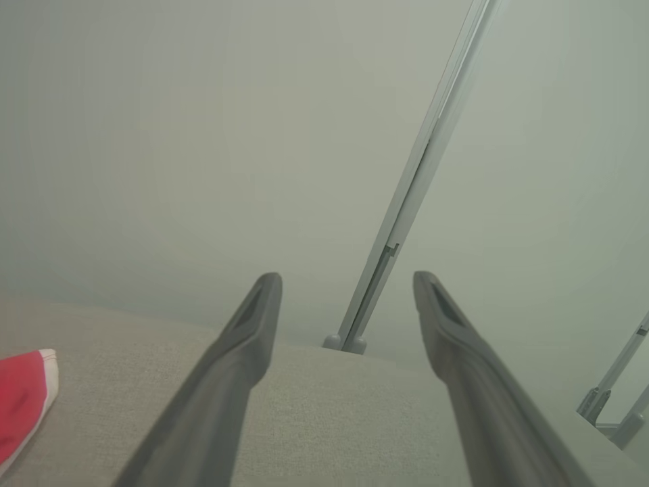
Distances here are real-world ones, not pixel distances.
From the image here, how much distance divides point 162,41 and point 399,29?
1.307 ft

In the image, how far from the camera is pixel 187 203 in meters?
0.634

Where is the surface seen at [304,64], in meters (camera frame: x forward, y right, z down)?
(0.596, -0.034, -0.313)

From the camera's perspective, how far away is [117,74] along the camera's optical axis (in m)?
0.548

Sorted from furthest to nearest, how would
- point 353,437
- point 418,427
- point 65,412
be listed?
point 418,427, point 353,437, point 65,412

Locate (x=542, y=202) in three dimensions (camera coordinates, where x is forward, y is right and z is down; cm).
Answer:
(77.3, 53.5, -10.2)

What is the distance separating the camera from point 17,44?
508 millimetres

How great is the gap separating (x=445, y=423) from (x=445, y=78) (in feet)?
2.014

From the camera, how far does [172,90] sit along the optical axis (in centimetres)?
57.1

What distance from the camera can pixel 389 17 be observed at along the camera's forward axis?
1.938 ft

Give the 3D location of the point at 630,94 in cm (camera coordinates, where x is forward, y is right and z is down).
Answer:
(71.5, 72.1, -35.6)

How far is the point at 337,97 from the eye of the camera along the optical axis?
62.5 cm

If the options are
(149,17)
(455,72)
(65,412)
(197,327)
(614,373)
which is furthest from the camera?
(614,373)

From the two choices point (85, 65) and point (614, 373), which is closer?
point (85, 65)

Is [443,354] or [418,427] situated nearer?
[443,354]

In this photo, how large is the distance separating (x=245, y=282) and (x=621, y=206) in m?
0.985

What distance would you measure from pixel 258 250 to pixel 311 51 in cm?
37.8

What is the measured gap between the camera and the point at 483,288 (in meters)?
0.825

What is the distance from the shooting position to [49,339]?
1.113 ft

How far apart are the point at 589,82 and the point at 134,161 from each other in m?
0.945

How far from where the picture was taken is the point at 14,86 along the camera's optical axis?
526 millimetres

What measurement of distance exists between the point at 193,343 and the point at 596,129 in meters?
0.950

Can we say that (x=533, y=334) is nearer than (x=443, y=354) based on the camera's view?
No
